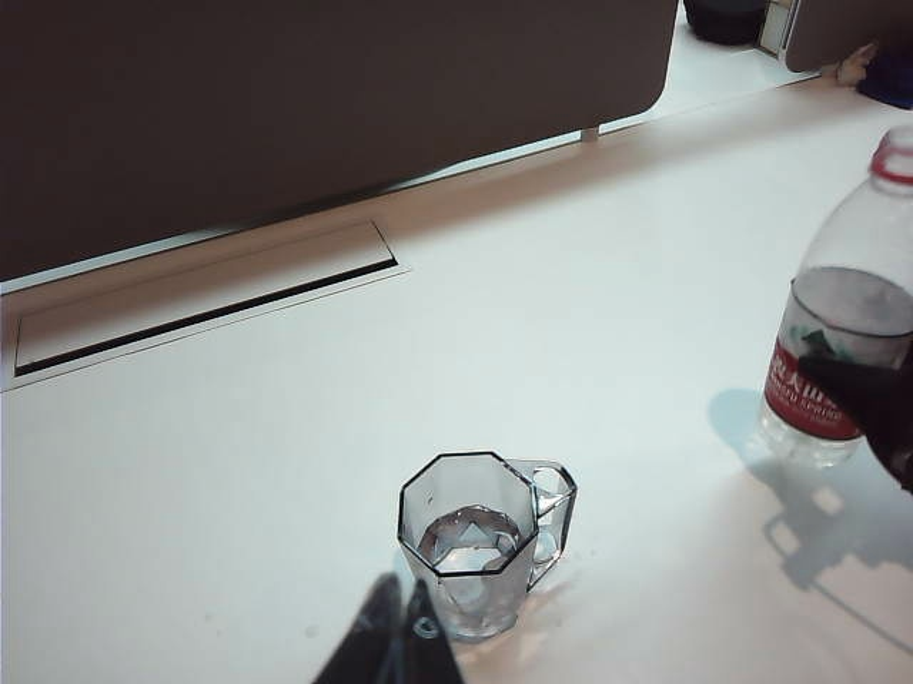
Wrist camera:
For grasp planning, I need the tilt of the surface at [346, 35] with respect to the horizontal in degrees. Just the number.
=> 85
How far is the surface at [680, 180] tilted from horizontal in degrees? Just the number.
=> 0
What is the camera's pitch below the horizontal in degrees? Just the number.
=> 45
